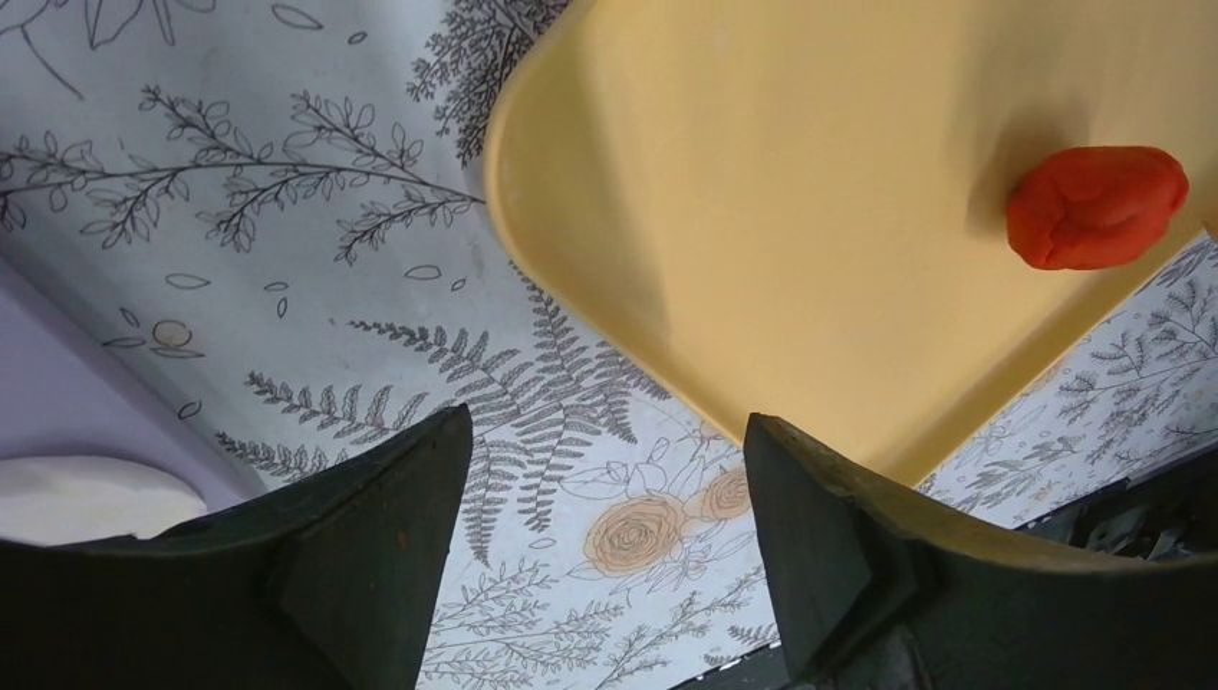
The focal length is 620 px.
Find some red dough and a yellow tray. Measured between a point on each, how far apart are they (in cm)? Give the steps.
Red dough: at (1098, 200), depth: about 17.8 cm
Yellow tray: at (759, 157), depth: about 16.8 cm
Offset across the image: about 10.2 cm
Depth offset = 17.8 - 16.8 = 1.0 cm
Total distance = sqrt(offset across the image^2 + depth offset^2) = sqrt(10.2^2 + 1.0^2) = 10.2 cm
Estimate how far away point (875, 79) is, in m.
0.17
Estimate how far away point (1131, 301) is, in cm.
26.1
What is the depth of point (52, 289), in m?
0.13
